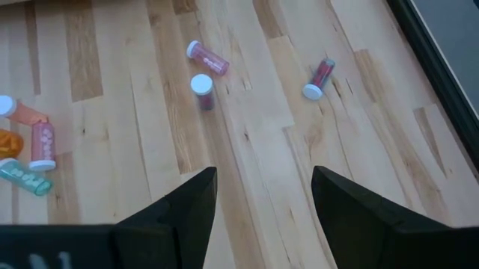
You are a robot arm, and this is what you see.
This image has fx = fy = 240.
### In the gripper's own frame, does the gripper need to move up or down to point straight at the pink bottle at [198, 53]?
up

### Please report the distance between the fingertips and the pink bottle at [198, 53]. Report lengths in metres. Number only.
0.302

